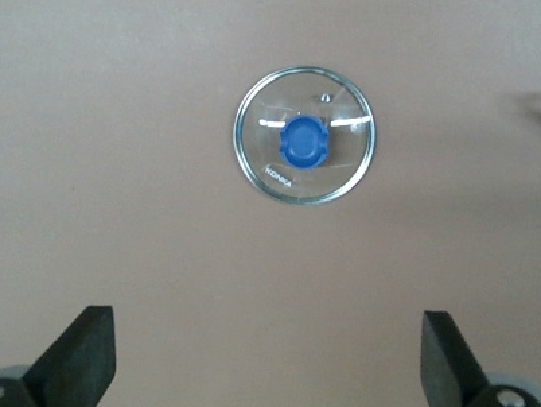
In the wrist camera image, what side-to-side and up-down translation aligns the tool tip with the blue knob @ [304, 134]? Round it. Say it as you would aloud.
Answer:
one centimetre to the right, four centimetres up
How far must the jaws travel forward to reach the level of the blue knob @ [304, 134]? Round it. Say it as you would aloud.
Answer:
forty-three centimetres
